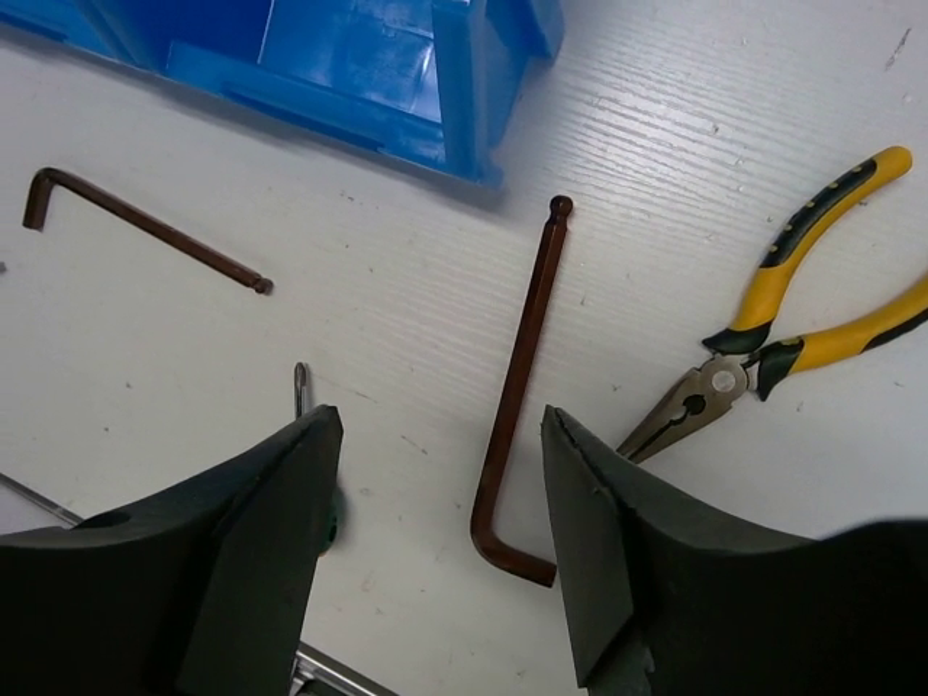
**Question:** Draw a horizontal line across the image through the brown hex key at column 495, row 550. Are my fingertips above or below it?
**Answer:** above

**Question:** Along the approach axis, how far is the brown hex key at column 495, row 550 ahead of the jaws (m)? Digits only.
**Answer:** 0.021

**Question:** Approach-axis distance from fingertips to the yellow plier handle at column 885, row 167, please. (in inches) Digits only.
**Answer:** 3.9

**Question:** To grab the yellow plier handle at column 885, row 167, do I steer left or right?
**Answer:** right

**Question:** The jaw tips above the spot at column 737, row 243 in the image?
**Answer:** no

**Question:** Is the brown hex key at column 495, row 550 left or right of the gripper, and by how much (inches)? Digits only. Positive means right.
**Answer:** 0.8

